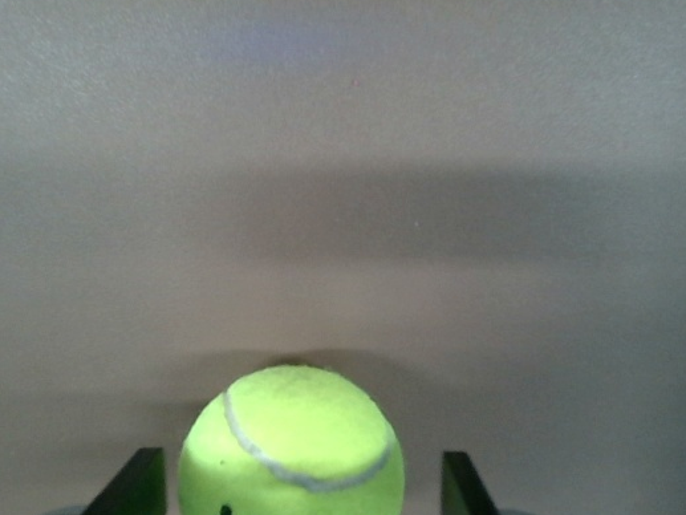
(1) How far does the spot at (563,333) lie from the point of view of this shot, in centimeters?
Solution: 18.2 centimeters
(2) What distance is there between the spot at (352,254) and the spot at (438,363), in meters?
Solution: 0.051 meters
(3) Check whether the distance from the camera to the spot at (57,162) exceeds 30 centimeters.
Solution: no
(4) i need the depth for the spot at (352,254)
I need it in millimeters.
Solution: 170 millimeters
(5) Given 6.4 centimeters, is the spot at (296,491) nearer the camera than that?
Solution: no
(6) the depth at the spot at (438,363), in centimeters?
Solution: 18.1 centimeters
